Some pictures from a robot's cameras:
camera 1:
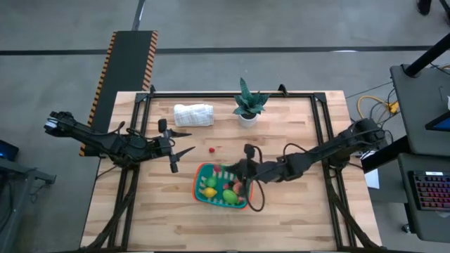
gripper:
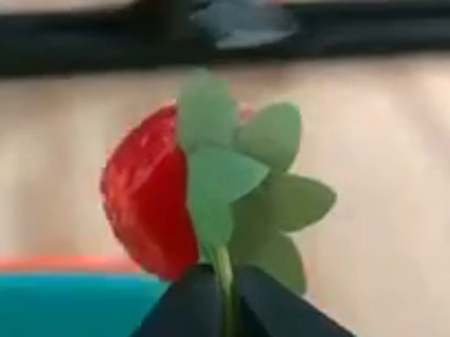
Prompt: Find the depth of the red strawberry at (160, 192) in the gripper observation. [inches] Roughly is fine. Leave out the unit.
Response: 5

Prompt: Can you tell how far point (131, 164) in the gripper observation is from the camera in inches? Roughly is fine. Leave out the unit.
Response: 5

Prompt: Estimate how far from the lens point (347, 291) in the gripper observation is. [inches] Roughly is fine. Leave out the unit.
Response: 16

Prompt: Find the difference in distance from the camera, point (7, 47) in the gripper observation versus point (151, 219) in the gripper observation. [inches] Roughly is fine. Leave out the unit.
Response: 16

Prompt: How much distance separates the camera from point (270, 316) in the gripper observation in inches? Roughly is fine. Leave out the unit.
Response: 3

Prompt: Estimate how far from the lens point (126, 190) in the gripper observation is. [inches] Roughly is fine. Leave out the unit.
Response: 5

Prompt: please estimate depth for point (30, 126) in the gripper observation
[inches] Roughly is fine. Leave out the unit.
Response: 19

